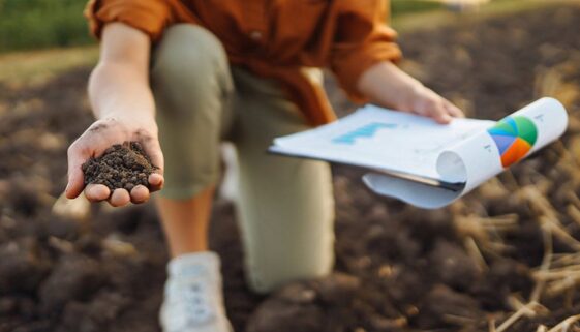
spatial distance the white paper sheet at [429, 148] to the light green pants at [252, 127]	1.1 ft
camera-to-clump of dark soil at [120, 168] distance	3.6 ft
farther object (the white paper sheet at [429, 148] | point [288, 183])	point [288, 183]
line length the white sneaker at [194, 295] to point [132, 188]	1.3 ft
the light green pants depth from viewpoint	5.2 ft
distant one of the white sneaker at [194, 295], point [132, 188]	the white sneaker at [194, 295]
